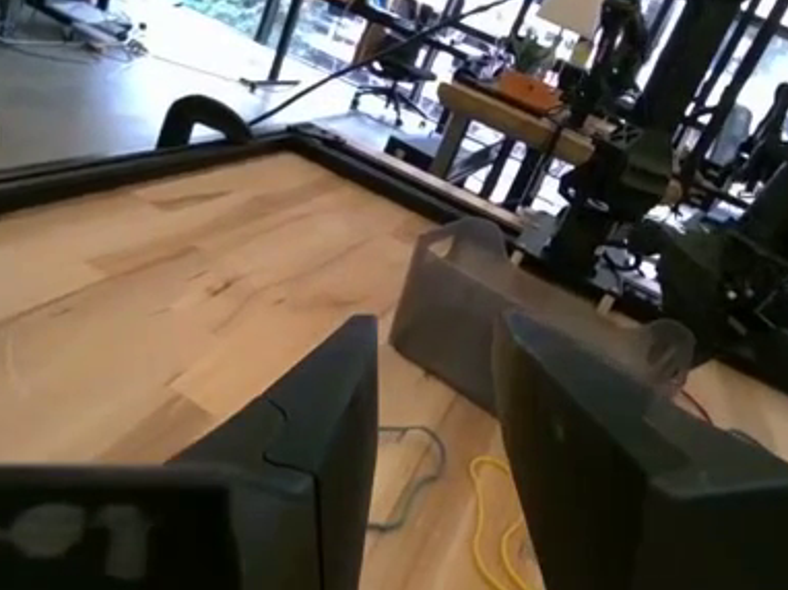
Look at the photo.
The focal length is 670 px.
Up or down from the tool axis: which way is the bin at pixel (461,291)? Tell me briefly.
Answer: Move down.
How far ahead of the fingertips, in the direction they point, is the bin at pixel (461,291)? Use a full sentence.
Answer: The fingertips would draw even with the bin at pixel (461,291) after a forward move of 30.8 centimeters.
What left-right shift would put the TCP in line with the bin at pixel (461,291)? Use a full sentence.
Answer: The horizontal offset in the image from the tool tip to the bin at pixel (461,291) is 4.1 centimeters right.
